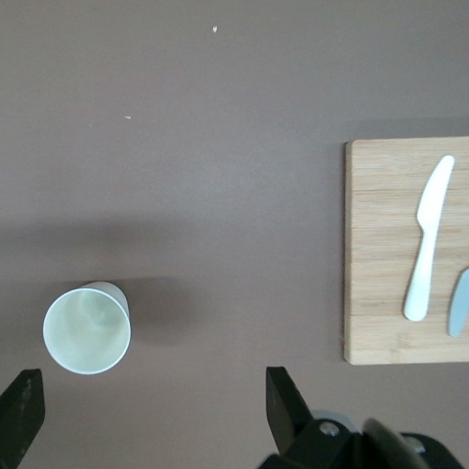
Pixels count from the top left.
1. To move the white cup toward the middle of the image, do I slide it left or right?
Right
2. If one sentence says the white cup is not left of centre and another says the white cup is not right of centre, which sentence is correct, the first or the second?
The second
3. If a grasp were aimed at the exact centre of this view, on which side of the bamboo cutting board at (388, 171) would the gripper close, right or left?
Left
